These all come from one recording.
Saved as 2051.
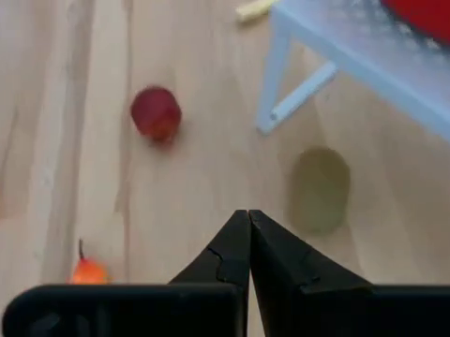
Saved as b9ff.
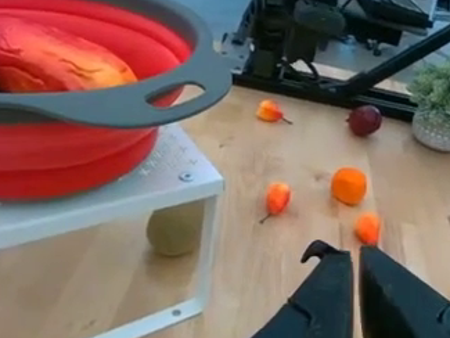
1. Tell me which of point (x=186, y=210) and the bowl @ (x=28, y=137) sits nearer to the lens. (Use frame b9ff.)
the bowl @ (x=28, y=137)
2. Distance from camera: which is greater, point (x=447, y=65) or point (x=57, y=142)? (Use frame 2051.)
point (x=57, y=142)
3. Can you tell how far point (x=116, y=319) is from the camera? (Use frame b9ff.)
36.4 centimeters
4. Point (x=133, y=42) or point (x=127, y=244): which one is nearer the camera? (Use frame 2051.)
point (x=127, y=244)
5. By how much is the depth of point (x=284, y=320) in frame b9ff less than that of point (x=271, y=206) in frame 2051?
19.8 centimeters
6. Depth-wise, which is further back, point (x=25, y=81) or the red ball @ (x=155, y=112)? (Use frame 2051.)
point (x=25, y=81)
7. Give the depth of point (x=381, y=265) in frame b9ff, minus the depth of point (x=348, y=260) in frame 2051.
-16.0 centimeters
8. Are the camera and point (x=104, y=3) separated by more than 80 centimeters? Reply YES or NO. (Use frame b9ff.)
NO
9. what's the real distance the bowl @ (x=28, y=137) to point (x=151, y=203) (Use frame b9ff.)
8.8 centimeters
